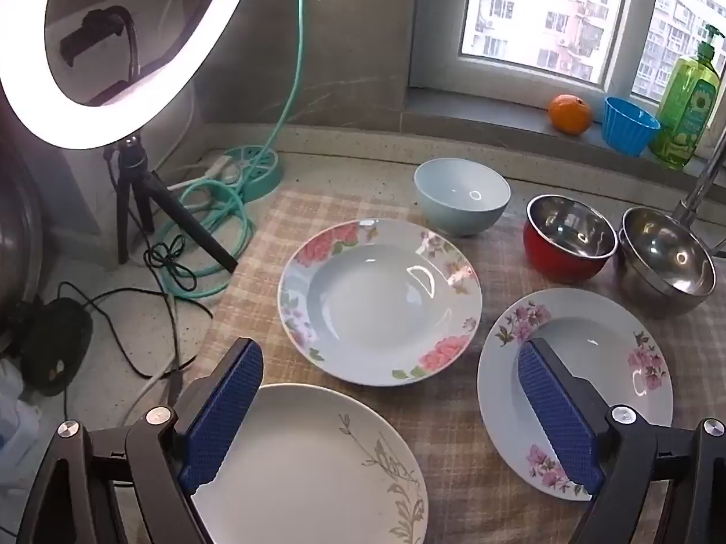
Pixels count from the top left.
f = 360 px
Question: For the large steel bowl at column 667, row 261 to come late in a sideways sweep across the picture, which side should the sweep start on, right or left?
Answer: Left.

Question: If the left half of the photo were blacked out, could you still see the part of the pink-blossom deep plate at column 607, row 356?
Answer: Yes.

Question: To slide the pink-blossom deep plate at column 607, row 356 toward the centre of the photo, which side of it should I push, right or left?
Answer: Right.

